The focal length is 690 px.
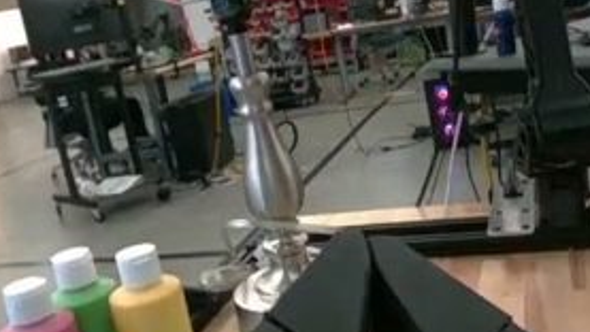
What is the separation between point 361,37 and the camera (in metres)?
4.646

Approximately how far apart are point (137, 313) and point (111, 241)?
2.769 m

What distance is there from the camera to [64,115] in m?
3.690

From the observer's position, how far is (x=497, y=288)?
1.749ft

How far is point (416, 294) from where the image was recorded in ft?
0.272

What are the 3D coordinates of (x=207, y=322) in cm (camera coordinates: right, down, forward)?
(-7.6, 13.7, 61.0)

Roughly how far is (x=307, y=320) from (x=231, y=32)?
22.24 inches

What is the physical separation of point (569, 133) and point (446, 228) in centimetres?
15.7

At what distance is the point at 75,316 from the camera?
45.0cm

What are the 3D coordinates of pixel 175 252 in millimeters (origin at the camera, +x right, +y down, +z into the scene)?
(-484, 349, 2825)

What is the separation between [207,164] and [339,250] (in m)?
3.701

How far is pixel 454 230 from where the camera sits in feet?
2.163

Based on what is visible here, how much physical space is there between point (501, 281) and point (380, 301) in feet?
1.573

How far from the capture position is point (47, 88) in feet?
11.479

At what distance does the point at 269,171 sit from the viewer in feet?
2.164

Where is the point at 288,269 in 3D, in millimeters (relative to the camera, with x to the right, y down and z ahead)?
(-6, 96, 650)

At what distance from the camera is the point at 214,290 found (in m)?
0.644

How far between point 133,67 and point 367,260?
143.71 inches
